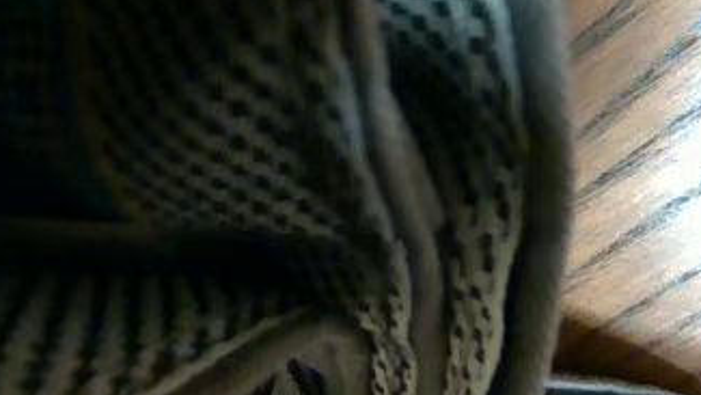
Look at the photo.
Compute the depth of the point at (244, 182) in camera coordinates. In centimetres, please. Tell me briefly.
The distance between the lens and the point at (244, 182) is 7.2 cm.

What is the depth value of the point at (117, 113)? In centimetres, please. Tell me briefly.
The camera sees the point at (117, 113) at a depth of 7.3 cm.

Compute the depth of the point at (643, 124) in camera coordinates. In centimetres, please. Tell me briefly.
In this image, the depth of the point at (643, 124) is roughly 7.1 cm.

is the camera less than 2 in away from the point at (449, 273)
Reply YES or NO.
NO

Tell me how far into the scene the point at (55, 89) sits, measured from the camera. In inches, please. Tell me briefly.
In this image, the depth of the point at (55, 89) is roughly 2.9 in.

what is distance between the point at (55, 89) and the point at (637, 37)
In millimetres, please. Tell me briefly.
distance from the point at (55, 89) to the point at (637, 37) is roughly 59 mm

